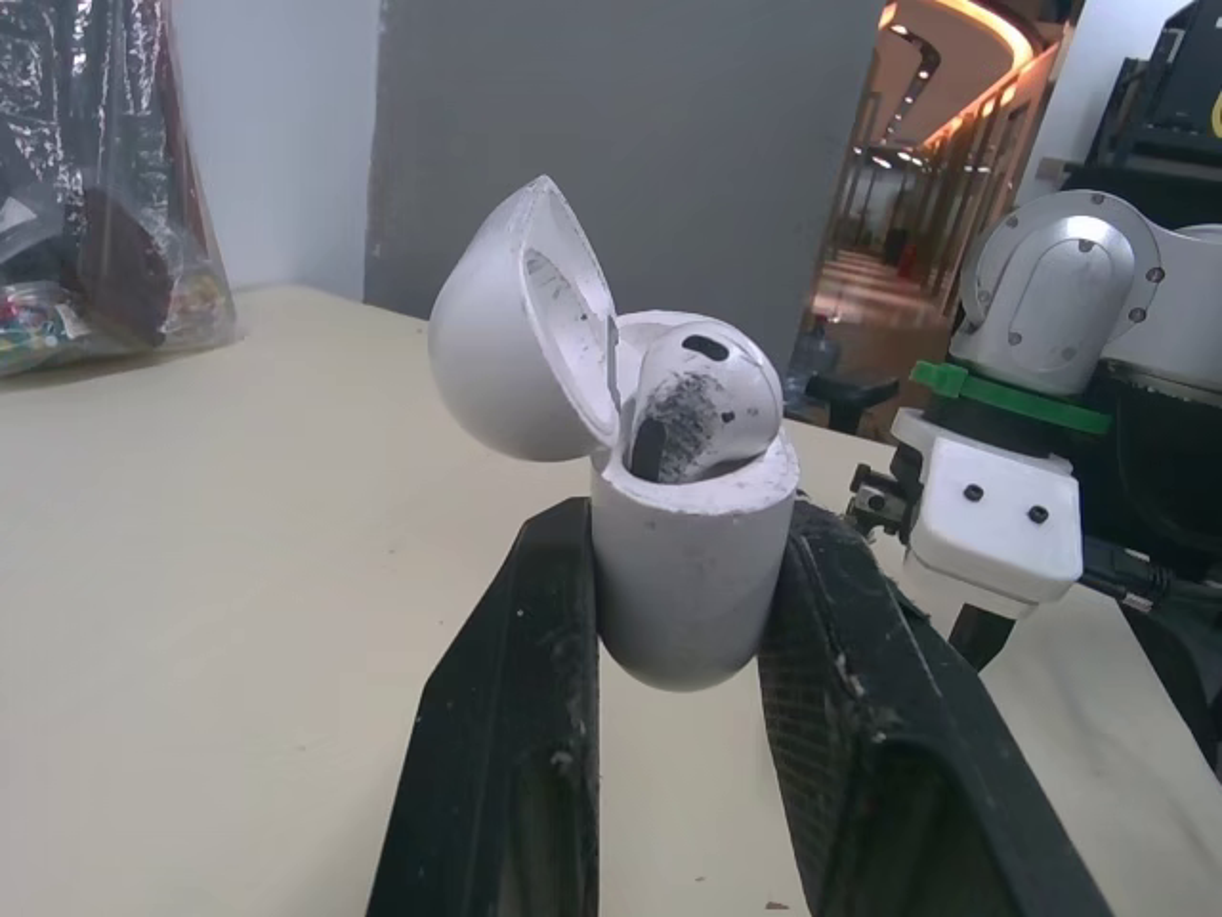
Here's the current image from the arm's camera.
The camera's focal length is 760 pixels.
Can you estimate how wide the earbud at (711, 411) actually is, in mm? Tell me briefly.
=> The width of the earbud at (711, 411) is 14 mm.
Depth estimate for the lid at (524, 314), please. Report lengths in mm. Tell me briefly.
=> The z-distance from the camera to the lid at (524, 314) is 63 mm.
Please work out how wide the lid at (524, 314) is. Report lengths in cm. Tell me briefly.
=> The lid at (524, 314) has a width of 1.8 cm.
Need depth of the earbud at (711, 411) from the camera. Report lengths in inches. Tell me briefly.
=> In camera coordinates, the earbud at (711, 411) has a depth of 2.8 in.
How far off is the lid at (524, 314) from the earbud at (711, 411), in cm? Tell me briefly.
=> Measured point to point, the earbud at (711, 411) and the lid at (524, 314) are 2.0 cm apart.
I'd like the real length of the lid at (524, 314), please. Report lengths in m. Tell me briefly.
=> Measured along its longest side, the lid at (524, 314) is about 0.027 m.
